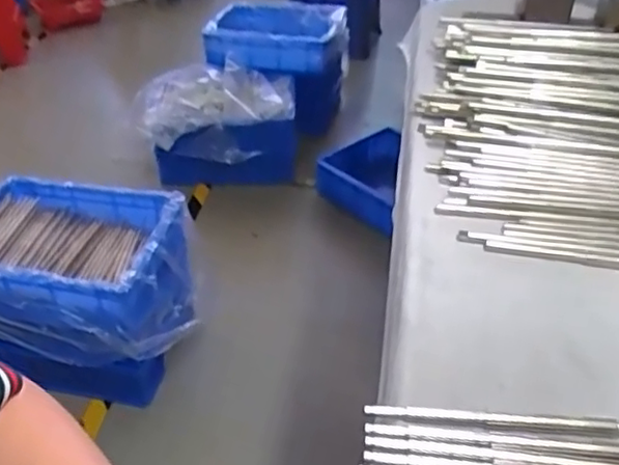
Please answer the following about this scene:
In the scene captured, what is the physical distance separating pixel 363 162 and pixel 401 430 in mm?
1584

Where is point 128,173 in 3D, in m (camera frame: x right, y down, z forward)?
(-0.517, -0.167, 1.900)

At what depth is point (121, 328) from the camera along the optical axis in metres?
1.153

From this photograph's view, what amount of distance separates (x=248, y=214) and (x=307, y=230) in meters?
0.166

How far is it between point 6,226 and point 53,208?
0.097 meters

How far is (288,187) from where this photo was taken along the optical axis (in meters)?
1.877

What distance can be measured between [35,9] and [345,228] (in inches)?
59.83

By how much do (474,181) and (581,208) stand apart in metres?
0.087

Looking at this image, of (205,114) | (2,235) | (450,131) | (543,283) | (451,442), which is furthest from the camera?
(205,114)

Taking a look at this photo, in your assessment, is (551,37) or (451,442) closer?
(451,442)

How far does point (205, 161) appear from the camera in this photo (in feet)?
5.906

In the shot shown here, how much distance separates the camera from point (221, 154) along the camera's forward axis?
178.2 centimetres

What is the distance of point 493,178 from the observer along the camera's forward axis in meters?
0.590

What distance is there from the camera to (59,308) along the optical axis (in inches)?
45.94

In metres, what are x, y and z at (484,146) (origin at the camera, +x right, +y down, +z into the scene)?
(0.161, -0.079, 0.632)

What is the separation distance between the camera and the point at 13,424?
335 millimetres

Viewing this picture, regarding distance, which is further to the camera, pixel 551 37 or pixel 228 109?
pixel 228 109

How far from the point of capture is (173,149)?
1.772 metres

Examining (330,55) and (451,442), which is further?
(330,55)

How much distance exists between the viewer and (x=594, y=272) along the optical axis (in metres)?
0.521

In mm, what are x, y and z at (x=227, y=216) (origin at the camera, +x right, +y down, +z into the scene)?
(-216, -42, 1769)

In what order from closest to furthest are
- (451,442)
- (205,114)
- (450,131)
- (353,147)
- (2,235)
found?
(451,442) < (450,131) < (2,235) < (205,114) < (353,147)

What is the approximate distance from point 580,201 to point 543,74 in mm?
192
